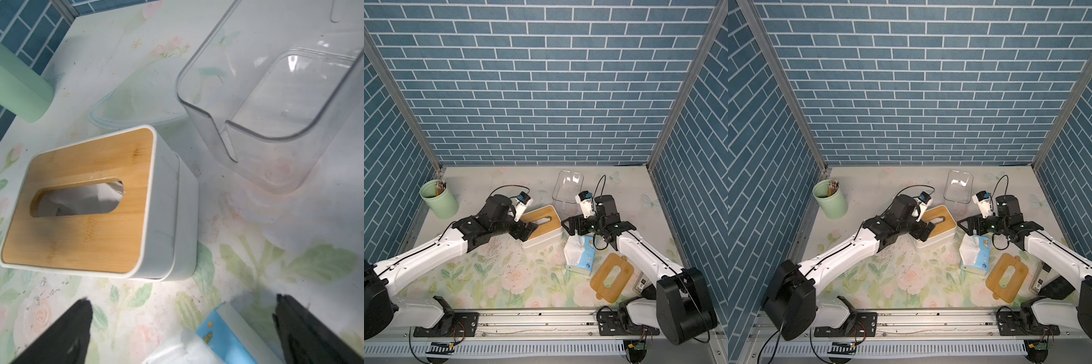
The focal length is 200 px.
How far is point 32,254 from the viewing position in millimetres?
184

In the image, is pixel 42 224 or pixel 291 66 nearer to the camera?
pixel 42 224

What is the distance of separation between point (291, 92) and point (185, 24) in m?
0.259

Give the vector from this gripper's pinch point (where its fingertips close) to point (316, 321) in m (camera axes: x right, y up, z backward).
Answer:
(0.050, 0.006, 0.020)

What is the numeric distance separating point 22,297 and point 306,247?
1.341 feet

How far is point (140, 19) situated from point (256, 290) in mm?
552

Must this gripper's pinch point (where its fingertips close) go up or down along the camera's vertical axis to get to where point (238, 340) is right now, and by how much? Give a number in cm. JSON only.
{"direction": "down", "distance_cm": 4.6}

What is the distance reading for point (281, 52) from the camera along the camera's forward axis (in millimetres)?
286

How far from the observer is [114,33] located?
0.505 meters

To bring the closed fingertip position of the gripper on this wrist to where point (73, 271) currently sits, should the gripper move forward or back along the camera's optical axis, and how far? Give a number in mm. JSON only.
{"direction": "forward", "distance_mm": 66}

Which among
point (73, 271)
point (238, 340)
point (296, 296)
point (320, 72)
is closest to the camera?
point (238, 340)

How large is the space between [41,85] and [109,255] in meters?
0.507

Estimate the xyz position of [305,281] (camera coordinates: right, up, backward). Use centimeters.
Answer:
(11.2, -8.5, -18.6)

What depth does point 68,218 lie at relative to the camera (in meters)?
0.182

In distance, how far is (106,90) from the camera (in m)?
0.428

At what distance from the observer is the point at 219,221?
23.5 cm

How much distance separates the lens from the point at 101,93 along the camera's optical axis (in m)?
0.433

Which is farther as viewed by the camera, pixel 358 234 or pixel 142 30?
pixel 142 30

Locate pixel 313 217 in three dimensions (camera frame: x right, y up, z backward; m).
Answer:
(0.129, -0.033, -0.202)

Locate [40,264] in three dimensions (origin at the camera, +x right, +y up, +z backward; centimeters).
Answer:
(-12.4, -6.8, -17.5)

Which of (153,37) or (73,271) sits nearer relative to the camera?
(73,271)

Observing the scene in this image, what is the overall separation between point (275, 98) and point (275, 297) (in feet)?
0.705

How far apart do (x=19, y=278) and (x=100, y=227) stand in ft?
0.956

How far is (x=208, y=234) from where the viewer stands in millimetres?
234

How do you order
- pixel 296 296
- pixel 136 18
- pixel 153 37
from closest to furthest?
pixel 296 296 → pixel 153 37 → pixel 136 18

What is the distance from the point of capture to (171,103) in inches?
13.24

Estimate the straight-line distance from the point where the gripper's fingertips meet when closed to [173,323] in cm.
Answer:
15.0
